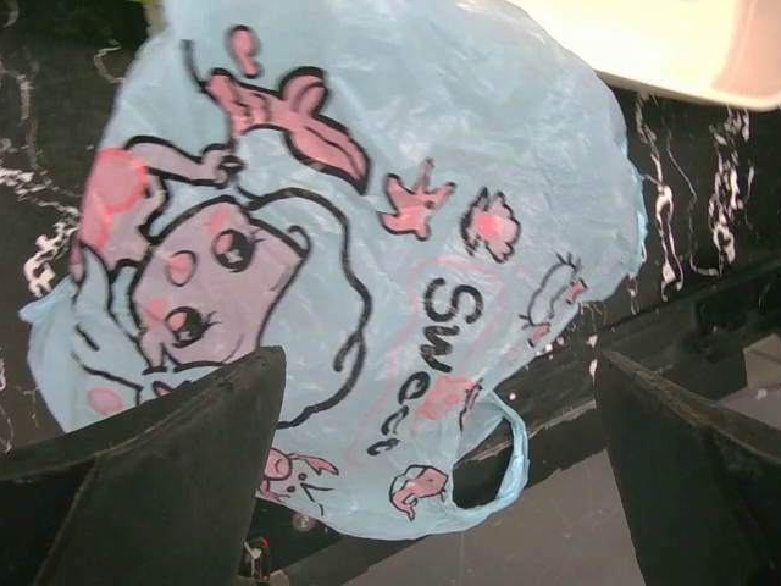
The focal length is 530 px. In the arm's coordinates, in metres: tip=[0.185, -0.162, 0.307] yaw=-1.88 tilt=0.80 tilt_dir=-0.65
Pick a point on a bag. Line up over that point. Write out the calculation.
Bag: pixel (363, 204)
Going straight down, the gripper lands at: (353, 297)
Offset right in the image ≈ 0.006 m
Offset up in the image ≈ 0.049 m
Image right, in the arm's axes = (cos(yaw), sin(yaw)) = (cos(-1.88), sin(-1.88)) = (-0.304, -0.953)
Image up, in the arm's axes = (-sin(yaw), cos(yaw)) = (0.953, -0.304)
Move = offset right * image right + offset up * image up = 0.006 * (-0.304, -0.953) + 0.049 * (0.953, -0.304) = (0.045, -0.021) m
Target = tip + move = (0.185, -0.162) + (0.045, -0.021) = (0.230, -0.183) m
Distance to move = sqrt(0.045^2 + (-0.021)^2) = 0.050 m
Lined up already (within 0.02 m)? 0.050 >= 0.02, so no
